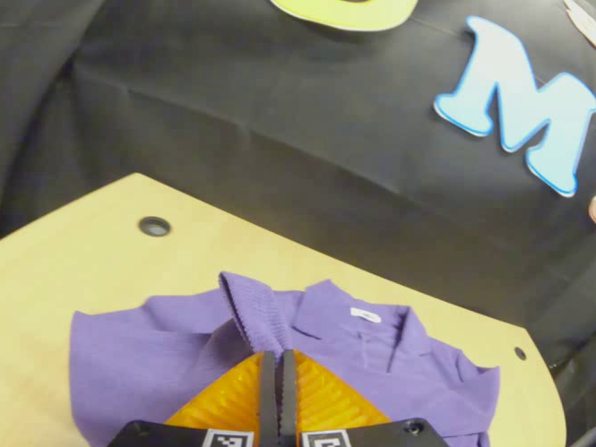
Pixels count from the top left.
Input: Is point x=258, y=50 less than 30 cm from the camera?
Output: No
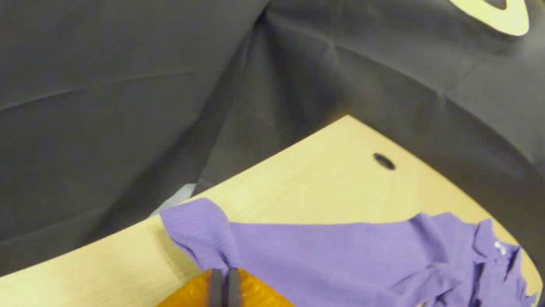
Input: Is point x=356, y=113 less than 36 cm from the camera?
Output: No
